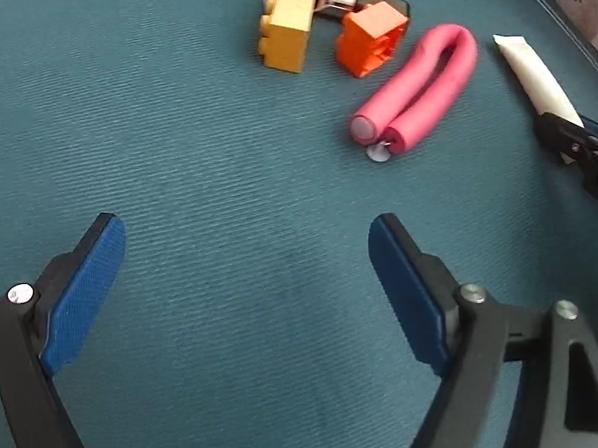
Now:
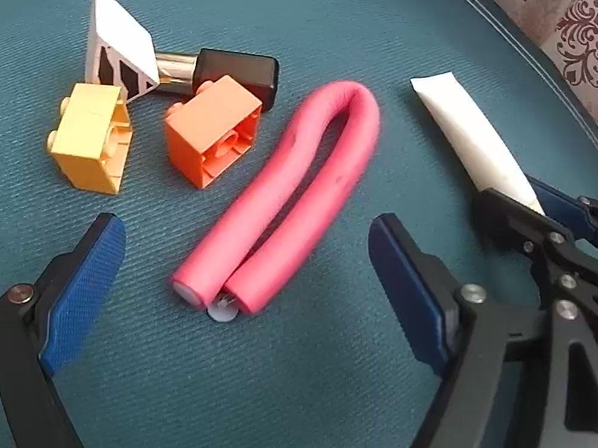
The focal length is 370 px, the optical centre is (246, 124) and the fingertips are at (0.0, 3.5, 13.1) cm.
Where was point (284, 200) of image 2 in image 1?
[422, 84]
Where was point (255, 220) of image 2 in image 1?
[406, 90]
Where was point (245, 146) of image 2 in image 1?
[387, 56]
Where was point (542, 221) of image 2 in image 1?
[584, 131]
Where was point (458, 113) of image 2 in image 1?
[527, 59]
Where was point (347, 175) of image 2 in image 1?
[458, 78]
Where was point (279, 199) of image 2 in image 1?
[419, 82]
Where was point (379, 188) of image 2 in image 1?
[475, 99]
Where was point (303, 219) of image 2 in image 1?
[434, 99]
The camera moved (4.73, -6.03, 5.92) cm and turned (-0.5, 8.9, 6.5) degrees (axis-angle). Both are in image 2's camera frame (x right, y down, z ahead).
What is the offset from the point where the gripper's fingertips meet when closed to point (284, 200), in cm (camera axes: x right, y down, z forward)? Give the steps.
In image 1: (422, 84)
Lens distortion: large, but it has little effect on this depth
Corrected for the turn = (422, 84) rotated by (0.5, -8.9, -6.5) degrees = (351, 68)
Disparity in y = 68 - 200 = -132 px
Pixels from centre = 68 - 124 = -56 px
Depth = (focal length * move down - pixels from centre * move ahead) / disparity = (370 * (-6.03) - (-56) * 5.92) / (-132) = (-2231.1 - (-331.52)) / (-132) = -1899.58 / (-132) = 14.4 cm
Right of the camera = (x - centre x) * depth / focal length = (284 - 246) * 14.4 / 370 = 1.5 cm
Down from the camera = (y - centre y) * depth / focal length = (200 - 124) * 14.4 / 370 = 3.0 cm
Offset = (right, down, depth) - fingertips = (1.5, 3.0, 14.4) - (0.0, 3.5, 13.1) = (1.5, -0.5, 1.3) cm
Would closing now pinch that exact spot? maybe
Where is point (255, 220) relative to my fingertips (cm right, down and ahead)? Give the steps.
In image 1: (406, 90)
Lens distortion: small
Corrected for the turn = (406, 90) rotated by (0.5, -8.9, -6.5) degrees = (337, 75)
Disparity in y = 75 - 220 = -145 px
Pixels from centre = 75 - 124 = -49 px
Depth = (focal length * move down - pixels from centre * move ahead) / disparity = (370 * (-6.03) - (-49) * 5.92) / (-145) = (-2231.1 - (-290.08)) / (-145) = -1941.02 / (-145) = 13.4 cm
Right of the camera = (x - centre x) * depth / focal length = (255 - 246) * 13.4 / 370 = 0.3 cm
Down from the camera = (y - centre y) * depth / focal length = (220 - 124) * 13.4 / 370 = 3.5 cm
Offset = (right, down, depth) - fingertips = (0.3, 3.5, 13.4) - (0.0, 3.5, 13.1) = (0.3, 0.0, 0.3) cm
Would closing now pinch that exact spot? yes
